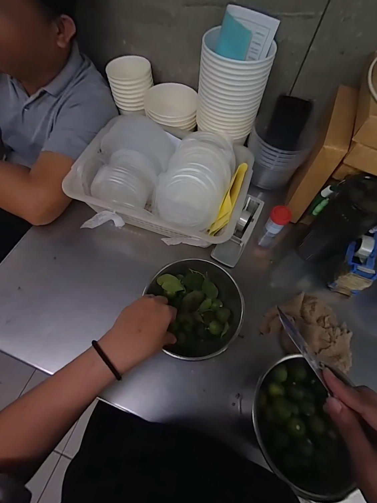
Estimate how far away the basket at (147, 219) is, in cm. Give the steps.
Opposite edges: (72, 165), (242, 208)
Real span: about 37.4 cm
Apparent span = sqrt((242 - 72)^2 + (208 - 165)^2) = 175 px
Focal length: about 240 px
Distance = focal length * real span / apparent span = 240 * 37.4 / 175 = 51.3 cm
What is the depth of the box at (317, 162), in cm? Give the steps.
Opposite edges: (357, 88), (292, 222)
Real span: about 32.0 cm
Apparent span = sqrt((357 - 292)^2 + (222 - 88)^2) = 149 px
Distance = focal length * real span / apparent span = 240 * 32.0 / 149 = 51.5 cm
